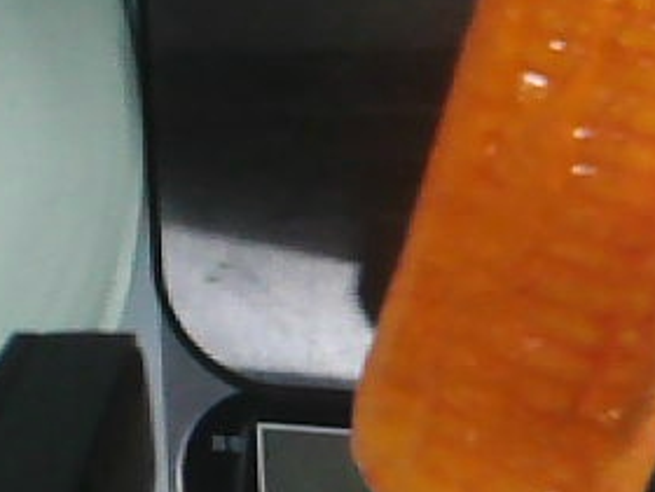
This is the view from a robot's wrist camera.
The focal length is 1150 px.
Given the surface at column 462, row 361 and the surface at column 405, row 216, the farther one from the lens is the surface at column 405, row 216.
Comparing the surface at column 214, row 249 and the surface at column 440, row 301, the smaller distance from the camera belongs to the surface at column 440, row 301.
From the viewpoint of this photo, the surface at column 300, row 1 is 17 centimetres away.
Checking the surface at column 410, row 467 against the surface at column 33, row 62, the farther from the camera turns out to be the surface at column 33, row 62.
